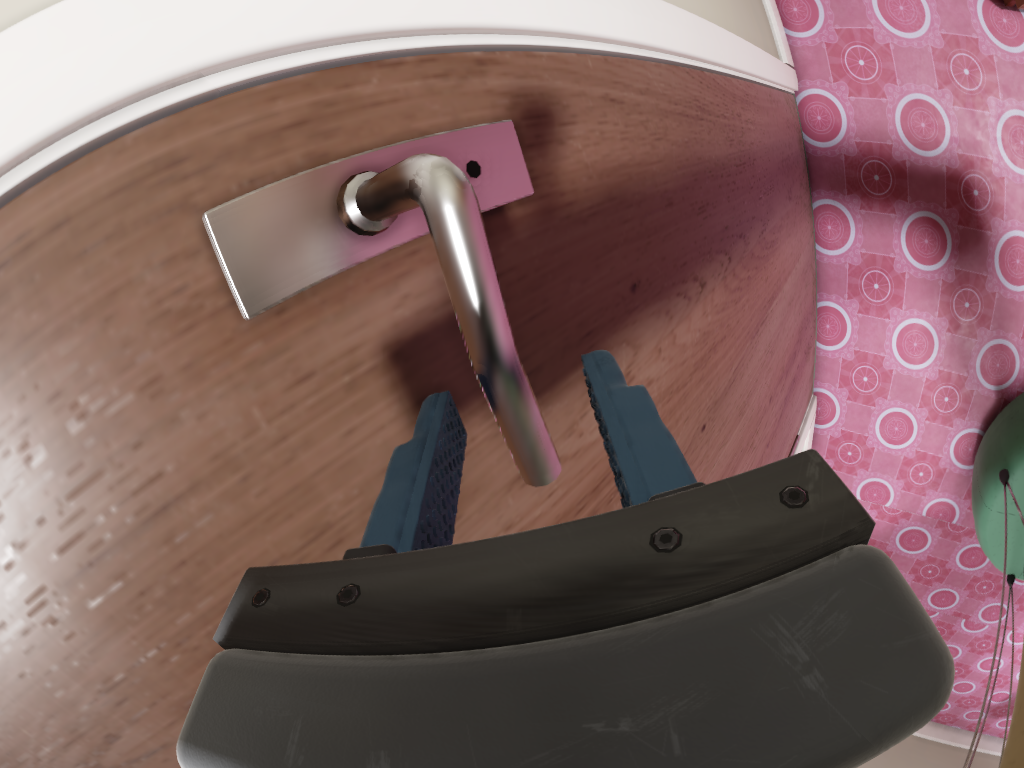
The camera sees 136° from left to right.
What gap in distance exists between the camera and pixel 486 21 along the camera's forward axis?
0.16 metres

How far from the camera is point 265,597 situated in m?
0.06

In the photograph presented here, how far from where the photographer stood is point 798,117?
26.93 inches

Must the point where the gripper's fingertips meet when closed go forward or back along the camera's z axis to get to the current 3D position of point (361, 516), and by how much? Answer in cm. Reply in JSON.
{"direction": "forward", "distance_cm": 2.2}

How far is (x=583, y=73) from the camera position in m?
0.22

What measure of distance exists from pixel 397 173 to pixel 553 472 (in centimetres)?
11.7

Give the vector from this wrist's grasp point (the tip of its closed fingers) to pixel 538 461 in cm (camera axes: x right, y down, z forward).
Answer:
(0.6, 2.4, 0.2)

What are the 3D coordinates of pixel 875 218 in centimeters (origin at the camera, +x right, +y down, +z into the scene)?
(81.1, -36.9, 67.3)

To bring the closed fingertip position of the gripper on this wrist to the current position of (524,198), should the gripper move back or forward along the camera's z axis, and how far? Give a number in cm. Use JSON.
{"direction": "forward", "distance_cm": 5.5}

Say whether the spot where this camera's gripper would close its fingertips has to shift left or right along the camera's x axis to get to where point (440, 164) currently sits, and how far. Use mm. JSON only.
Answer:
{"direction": "left", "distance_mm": 23}

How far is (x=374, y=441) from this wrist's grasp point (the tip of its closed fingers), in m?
0.07

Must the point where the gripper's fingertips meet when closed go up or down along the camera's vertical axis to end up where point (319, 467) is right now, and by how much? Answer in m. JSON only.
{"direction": "down", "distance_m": 0.029}

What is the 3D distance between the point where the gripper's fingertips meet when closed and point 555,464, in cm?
3.0

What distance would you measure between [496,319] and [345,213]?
0.237ft

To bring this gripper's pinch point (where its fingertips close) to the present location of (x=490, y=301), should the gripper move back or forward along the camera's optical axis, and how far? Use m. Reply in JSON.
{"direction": "back", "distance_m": 0.031}

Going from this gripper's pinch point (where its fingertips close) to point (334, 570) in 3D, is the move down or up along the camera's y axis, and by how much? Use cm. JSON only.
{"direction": "down", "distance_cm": 2.9}

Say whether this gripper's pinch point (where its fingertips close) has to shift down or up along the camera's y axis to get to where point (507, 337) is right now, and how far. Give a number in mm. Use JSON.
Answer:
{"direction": "up", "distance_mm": 18}

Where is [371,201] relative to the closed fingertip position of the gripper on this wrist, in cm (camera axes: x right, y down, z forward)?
(-5.0, -6.5, -2.2)

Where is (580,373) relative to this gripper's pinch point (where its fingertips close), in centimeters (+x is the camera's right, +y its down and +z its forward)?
(3.8, -1.1, 10.7)
